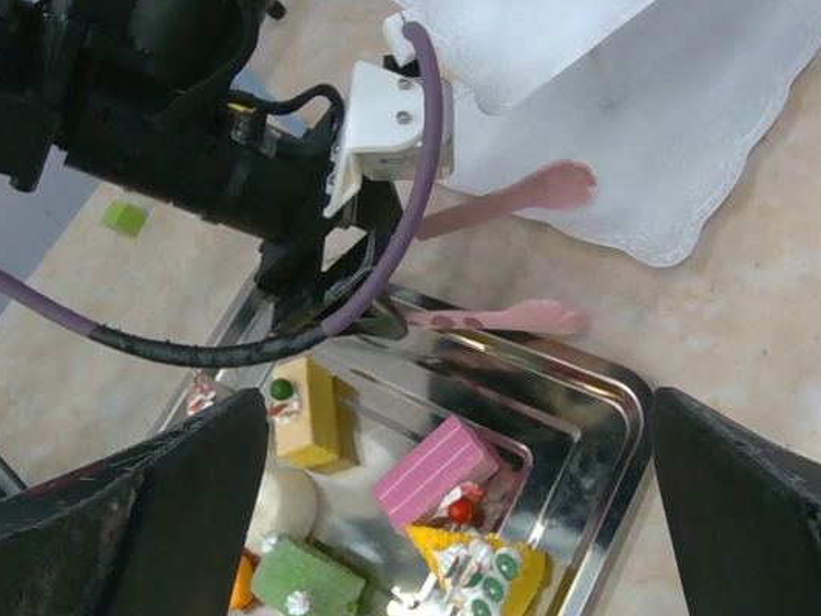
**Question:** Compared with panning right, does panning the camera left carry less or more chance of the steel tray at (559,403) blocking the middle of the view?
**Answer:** less

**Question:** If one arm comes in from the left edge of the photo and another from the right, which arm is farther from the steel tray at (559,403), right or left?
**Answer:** left

